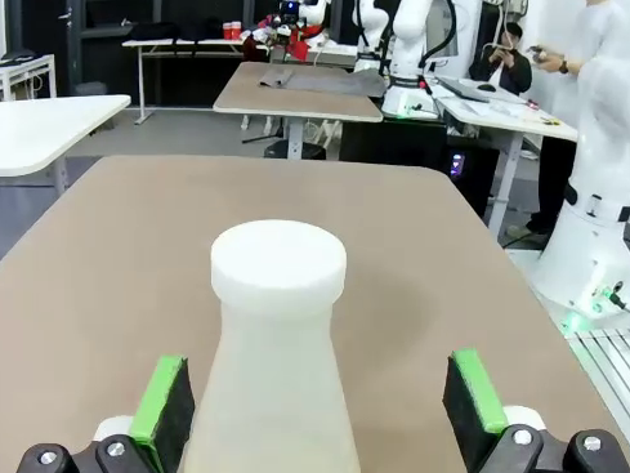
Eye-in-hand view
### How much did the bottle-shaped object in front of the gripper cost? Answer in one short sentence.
The photo can't tell us its price.

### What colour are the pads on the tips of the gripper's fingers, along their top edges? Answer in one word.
Green

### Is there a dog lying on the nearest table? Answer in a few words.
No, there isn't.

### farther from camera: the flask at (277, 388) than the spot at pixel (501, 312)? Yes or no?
no

